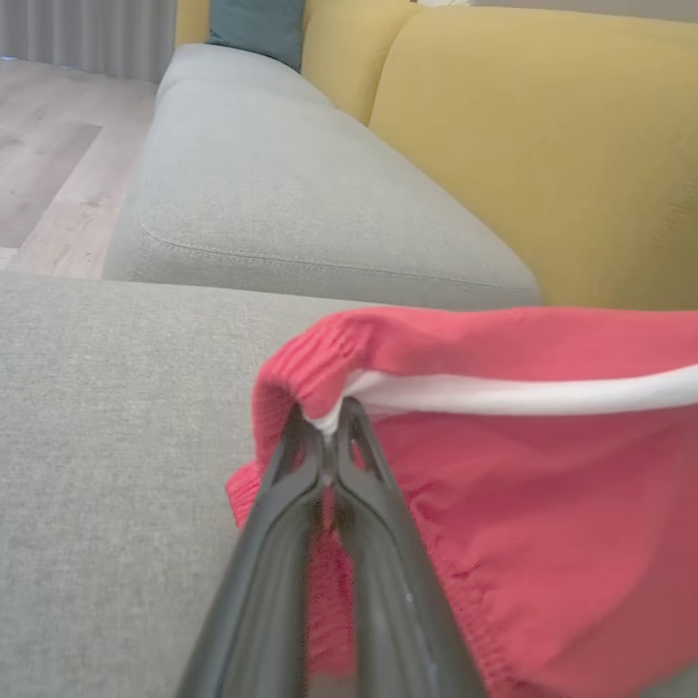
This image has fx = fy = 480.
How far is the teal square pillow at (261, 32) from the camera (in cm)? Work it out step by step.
Real size ≈ 43.7 cm
Edge pixels: (209, 30), (302, 35)
Size in the image = sqrt((302 - 209)^2 + (35 - 30)^2) = 93 px
Distance = focal length * real size / size in the image = 480 * 43.7 / 93 = 225.5 cm
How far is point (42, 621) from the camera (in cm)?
14.6
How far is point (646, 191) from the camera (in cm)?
55.9
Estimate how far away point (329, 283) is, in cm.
53.5
